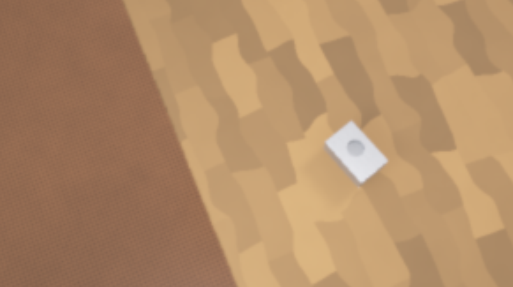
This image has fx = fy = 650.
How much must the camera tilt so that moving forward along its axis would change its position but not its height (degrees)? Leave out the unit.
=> 73
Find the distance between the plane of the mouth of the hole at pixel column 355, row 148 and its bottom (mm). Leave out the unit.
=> 11
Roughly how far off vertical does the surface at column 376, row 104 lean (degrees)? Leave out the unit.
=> 90
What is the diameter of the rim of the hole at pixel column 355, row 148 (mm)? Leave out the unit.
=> 21
